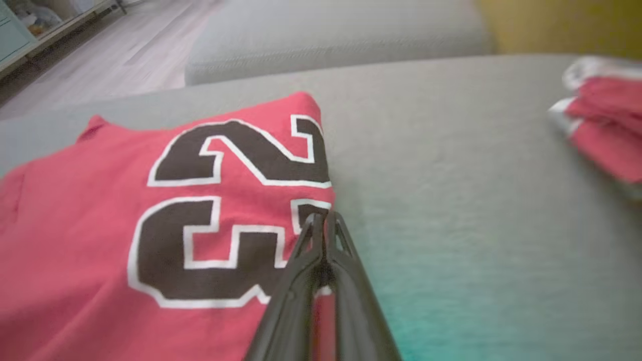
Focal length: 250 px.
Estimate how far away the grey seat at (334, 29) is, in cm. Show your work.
Real span ≈ 48.8 cm
Edge pixels: (195, 44), (479, 14)
Span in the image = √((479 - 195)² + (44 - 14)²) = 286 px
Depth = focal length × real span / span in the image = 250 × 48.8 / 286 = 42.7 cm
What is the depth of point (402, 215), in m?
0.14
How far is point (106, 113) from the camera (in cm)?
26.7
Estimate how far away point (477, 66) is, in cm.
22.9
